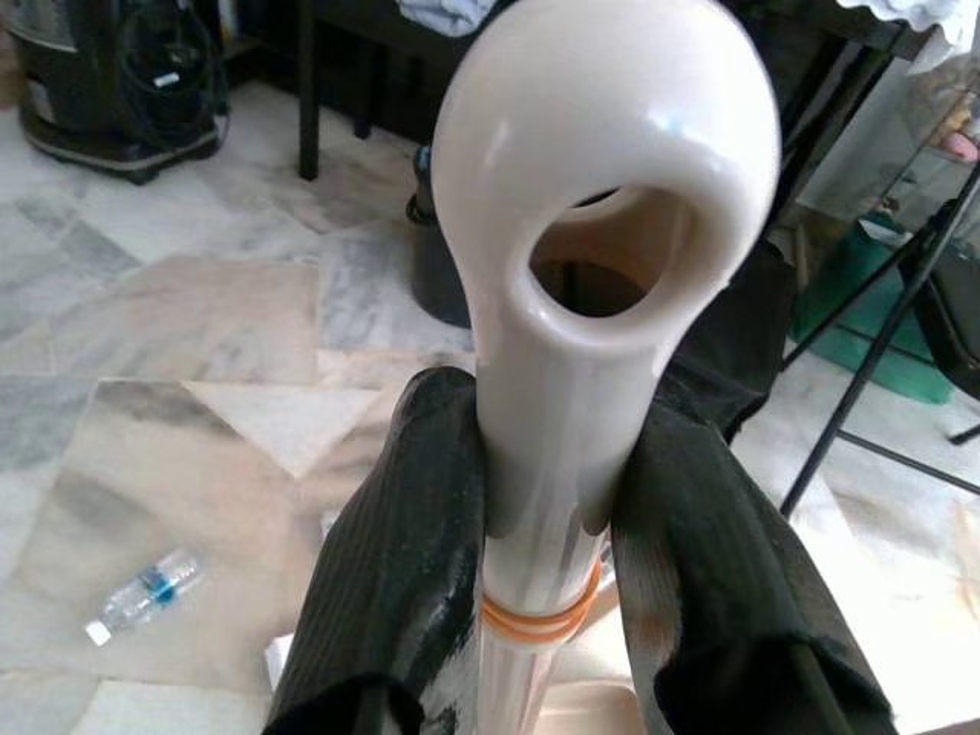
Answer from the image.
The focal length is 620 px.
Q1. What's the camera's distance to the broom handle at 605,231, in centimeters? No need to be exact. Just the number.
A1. 7

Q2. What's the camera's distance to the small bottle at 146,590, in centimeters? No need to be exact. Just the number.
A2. 71

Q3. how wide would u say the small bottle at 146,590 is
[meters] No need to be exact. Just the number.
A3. 0.04

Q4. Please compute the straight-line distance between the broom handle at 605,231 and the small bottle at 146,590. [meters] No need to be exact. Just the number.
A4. 0.81

